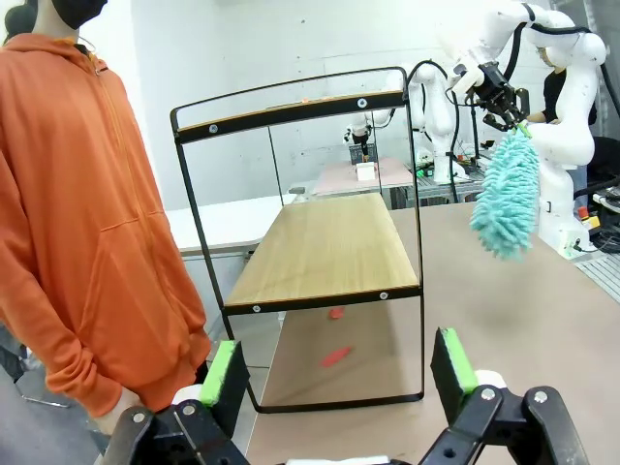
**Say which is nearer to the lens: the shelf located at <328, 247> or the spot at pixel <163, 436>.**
That's the spot at pixel <163, 436>.

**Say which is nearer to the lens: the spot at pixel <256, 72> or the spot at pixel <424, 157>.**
That's the spot at pixel <424, 157>.

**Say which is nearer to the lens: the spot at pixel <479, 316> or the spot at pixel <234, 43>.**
That's the spot at pixel <479, 316>.

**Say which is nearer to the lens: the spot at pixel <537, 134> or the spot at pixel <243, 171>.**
That's the spot at pixel <537, 134>.

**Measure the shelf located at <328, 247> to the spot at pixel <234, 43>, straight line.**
About 3.50 meters apart.

